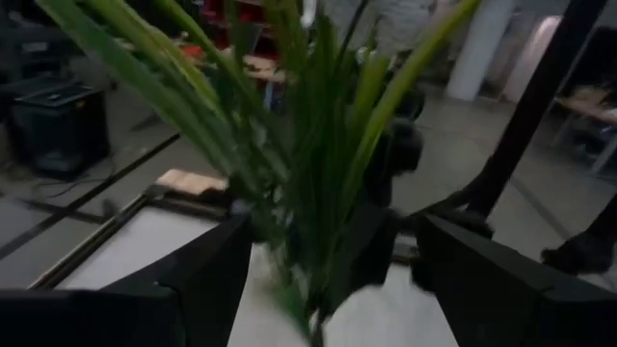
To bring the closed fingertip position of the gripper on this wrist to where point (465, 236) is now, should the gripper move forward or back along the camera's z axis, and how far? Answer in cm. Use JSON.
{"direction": "back", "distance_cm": 2.4}

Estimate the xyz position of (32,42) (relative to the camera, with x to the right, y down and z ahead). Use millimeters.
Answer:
(-2679, -1286, 2980)

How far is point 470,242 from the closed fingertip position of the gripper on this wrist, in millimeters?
42

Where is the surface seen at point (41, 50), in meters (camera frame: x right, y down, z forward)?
(-2.709, -1.269, 3.118)

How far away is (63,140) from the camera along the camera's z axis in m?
2.115

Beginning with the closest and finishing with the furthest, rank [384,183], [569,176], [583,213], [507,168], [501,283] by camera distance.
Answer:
[501,283], [384,183], [507,168], [583,213], [569,176]

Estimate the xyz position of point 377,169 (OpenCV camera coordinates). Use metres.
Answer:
(0.048, -0.005, 0.225)

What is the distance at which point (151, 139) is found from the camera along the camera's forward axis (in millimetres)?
2953

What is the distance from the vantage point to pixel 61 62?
133.16 inches

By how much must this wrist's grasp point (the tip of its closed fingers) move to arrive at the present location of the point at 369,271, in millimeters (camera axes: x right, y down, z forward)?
(29, 43, 96)

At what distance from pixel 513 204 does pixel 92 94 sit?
368.7 cm

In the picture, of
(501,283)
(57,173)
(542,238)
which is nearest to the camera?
(501,283)

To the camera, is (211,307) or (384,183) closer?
(211,307)

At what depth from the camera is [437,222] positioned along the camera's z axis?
3.83 inches

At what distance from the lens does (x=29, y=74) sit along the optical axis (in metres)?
2.992

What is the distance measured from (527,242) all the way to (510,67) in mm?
3870

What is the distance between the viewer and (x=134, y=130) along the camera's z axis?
3.047 m

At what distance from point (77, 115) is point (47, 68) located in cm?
170.7

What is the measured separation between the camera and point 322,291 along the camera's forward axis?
149 mm

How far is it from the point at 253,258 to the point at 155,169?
7.172 feet

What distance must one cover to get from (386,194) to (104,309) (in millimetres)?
207

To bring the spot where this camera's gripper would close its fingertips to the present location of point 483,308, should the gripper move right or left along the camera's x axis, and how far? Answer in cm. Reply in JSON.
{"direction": "right", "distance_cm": 3.1}

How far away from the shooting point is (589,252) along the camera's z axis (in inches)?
25.04

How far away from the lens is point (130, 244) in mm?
630

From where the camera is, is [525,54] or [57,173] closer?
[57,173]

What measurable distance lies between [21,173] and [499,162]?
2.861 meters

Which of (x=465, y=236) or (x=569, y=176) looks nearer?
(x=465, y=236)
